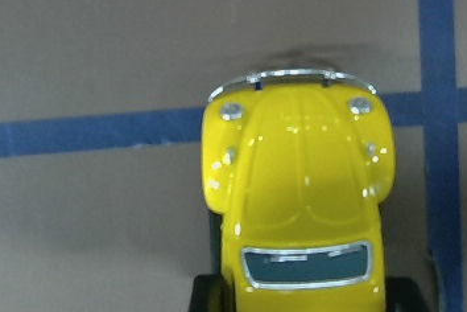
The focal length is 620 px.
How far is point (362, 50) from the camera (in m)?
0.174
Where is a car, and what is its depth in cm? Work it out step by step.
Location: (300, 224)
Endpoints: (220, 238), (383, 238)
Size in the image = 383 − 220 = 163 px
True size ≈ 3.7 cm
Distance from the camera = focal length × true size / size in the image = 620 × 3.7 / 163 = 14.1 cm
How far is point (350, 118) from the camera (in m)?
0.147
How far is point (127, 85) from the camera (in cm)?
17.5
